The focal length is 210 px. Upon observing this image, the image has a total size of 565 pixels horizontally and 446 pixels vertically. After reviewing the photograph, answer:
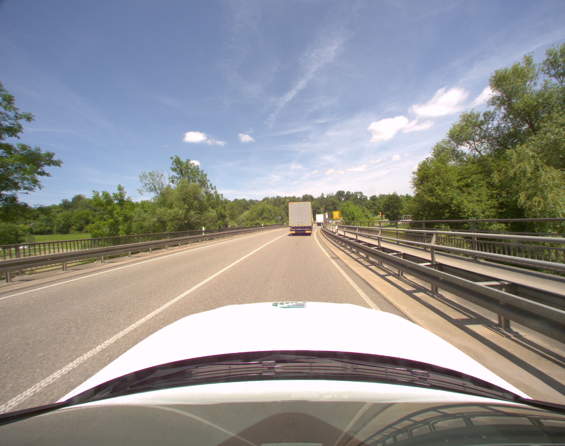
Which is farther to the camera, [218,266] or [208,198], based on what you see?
[208,198]

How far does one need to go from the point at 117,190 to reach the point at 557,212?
31182 mm

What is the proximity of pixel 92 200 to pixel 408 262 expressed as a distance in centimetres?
2640

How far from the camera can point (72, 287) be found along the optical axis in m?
5.29

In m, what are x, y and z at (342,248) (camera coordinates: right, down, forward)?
(3.06, 1.42, 11.48)

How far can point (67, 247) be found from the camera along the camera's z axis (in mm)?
7946

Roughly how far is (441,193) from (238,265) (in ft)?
45.0

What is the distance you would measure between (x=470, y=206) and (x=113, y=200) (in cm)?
2880

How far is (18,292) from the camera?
16.2 feet

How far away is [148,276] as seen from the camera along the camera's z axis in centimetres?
633

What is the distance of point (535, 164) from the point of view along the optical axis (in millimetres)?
10529

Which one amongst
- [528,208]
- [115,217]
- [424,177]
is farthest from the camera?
[115,217]

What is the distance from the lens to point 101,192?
2016 centimetres

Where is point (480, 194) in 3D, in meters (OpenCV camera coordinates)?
(13.23, -1.82, 14.45)

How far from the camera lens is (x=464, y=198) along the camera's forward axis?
1320cm

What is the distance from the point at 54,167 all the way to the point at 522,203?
28.3 metres

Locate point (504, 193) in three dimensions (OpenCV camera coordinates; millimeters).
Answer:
(12527, -1614, 12171)

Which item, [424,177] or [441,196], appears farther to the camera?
[424,177]

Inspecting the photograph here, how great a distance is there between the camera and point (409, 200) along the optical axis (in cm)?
1752

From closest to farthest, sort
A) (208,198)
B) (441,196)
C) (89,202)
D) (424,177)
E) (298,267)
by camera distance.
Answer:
(298,267)
(441,196)
(424,177)
(89,202)
(208,198)

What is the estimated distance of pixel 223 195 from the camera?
236 feet

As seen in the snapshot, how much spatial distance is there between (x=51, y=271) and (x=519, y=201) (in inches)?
787
